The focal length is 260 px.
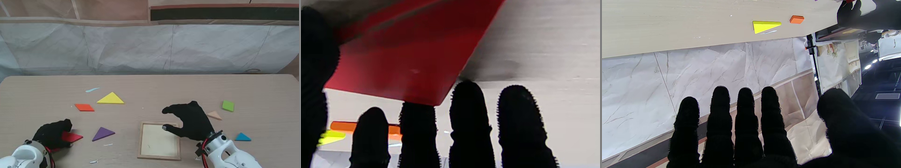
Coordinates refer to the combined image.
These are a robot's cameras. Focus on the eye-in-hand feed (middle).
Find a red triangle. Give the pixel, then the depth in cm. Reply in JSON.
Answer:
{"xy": [429, 42], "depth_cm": 9.4}

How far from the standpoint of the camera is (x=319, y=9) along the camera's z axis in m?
0.086

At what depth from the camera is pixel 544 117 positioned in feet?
0.666

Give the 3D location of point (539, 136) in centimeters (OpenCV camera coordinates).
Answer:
(3.7, 2.1, 11.4)

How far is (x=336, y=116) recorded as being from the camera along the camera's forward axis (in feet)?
0.723

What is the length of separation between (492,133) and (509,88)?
13.9cm

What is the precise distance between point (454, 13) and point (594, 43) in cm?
5.8

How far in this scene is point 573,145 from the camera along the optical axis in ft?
0.994

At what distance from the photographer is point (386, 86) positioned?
0.122 metres

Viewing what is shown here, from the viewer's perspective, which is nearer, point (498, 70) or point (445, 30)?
point (445, 30)

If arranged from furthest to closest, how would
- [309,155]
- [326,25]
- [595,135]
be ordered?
[595,135] > [326,25] > [309,155]

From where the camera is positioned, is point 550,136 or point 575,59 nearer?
point 575,59

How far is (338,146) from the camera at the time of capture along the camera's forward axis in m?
0.396

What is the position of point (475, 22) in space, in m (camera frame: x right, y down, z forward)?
(0.008, -0.020, 0.085)

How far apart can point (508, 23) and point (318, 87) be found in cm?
6.5

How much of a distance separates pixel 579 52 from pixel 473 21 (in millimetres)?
52

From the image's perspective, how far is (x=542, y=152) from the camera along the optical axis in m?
0.112

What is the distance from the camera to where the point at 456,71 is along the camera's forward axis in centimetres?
10.9
